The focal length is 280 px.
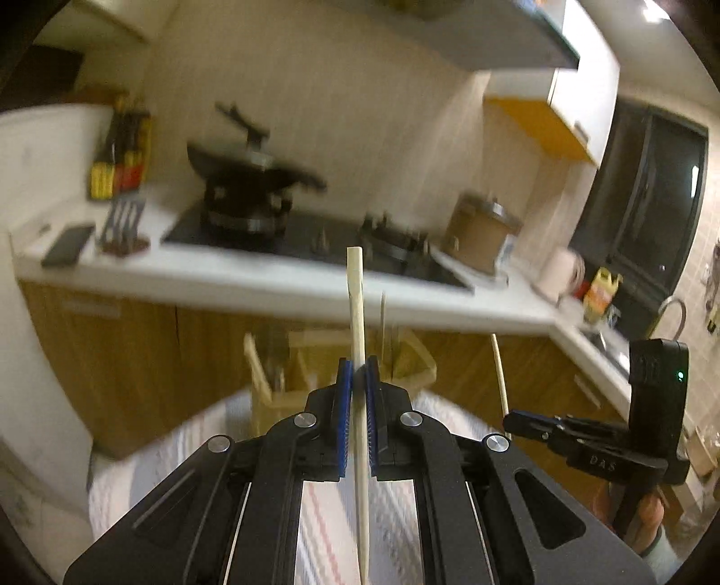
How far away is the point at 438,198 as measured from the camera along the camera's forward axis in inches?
41.93

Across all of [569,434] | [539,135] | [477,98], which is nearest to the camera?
[569,434]

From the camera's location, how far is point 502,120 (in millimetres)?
929

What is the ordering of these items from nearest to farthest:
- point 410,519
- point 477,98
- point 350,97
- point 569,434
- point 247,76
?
point 569,434 → point 410,519 → point 247,76 → point 350,97 → point 477,98

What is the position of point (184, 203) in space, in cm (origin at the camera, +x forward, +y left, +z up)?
(57.8, 45.0, 24.6)

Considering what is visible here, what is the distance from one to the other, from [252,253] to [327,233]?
0.264 meters

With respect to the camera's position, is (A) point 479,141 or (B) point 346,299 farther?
(A) point 479,141

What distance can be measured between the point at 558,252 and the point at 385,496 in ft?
3.687

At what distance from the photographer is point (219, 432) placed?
28.0 cm

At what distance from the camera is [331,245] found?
2.017ft

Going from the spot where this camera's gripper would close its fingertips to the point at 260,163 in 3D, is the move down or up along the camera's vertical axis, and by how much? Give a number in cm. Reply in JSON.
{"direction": "up", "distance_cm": 28.4}

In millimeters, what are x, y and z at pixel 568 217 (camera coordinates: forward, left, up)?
(1107, -1098, 431)

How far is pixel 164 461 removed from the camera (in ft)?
0.705

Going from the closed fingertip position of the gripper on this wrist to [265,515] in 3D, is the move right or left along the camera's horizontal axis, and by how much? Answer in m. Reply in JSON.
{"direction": "left", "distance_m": 0.019}

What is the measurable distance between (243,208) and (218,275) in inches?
11.14

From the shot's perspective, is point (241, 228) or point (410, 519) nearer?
point (410, 519)

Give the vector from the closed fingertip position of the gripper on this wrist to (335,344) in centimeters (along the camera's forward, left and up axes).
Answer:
(15.8, 2.5, -1.3)

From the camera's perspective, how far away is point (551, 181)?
3.506 ft

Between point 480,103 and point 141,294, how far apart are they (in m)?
1.278

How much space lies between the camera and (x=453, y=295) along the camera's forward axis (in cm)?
61.4

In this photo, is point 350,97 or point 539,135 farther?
point 539,135

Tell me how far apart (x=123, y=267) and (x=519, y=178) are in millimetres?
1514

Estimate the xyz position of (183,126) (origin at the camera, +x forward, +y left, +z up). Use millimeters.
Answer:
(623, 563, 551)

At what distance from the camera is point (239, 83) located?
0.613 m

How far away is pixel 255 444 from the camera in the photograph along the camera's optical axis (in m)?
0.068

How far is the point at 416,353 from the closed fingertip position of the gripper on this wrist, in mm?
195

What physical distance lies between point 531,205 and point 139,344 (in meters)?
1.633
